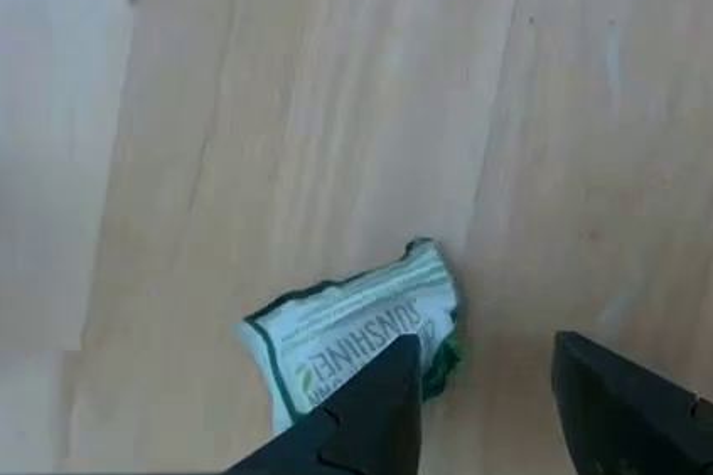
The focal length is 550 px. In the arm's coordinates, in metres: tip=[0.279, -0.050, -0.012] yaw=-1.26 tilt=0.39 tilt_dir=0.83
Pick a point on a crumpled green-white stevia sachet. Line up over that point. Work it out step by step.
Crumpled green-white stevia sachet: pixel (354, 337)
Going straight down, the gripper lands at: (486, 347)
Offset right in the image ≈ -0.027 m
Offset up in the image ≈ 0.001 m
Image right, in the arm's axes = (cos(yaw), sin(yaw)) = (cos(-1.26), sin(-1.26)) = (0.306, -0.952)
Image up, in the arm's axes = (-sin(yaw), cos(yaw)) = (0.952, 0.306)
Move = offset right × image right + offset up × image up = -0.027 × (0.306, -0.952) + 0.001 × (0.952, 0.306) = (-0.007, 0.026) m
Target = tip + move = (0.279, -0.050) + (-0.007, 0.026) = (0.272, -0.024) m
Length of the move = √((-0.007)² + 0.026²) = 0.027 m
Lined up already (within 0.02 m)? 0.027 ≥ 0.02, so no
